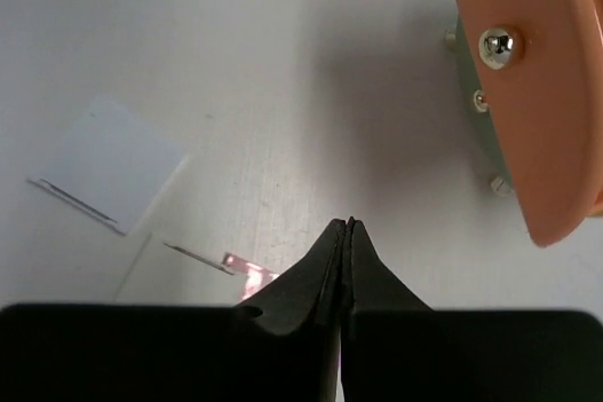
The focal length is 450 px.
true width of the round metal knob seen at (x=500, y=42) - 2.1 centimeters
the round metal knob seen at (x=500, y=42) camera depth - 21.7 centimeters
